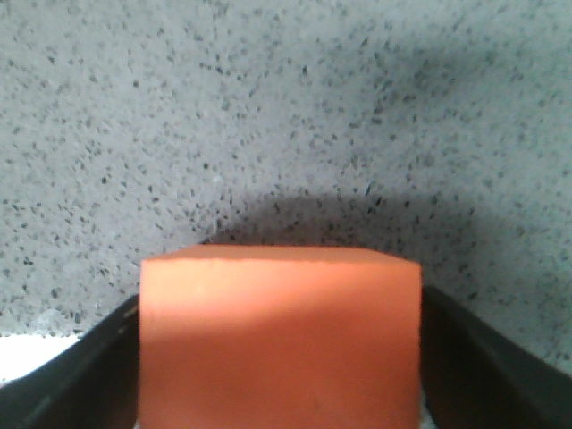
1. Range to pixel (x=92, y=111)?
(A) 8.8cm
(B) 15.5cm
B
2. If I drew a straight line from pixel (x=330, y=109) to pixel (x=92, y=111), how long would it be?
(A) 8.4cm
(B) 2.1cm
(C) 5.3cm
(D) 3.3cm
A
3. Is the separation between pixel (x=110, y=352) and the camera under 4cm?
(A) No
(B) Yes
A
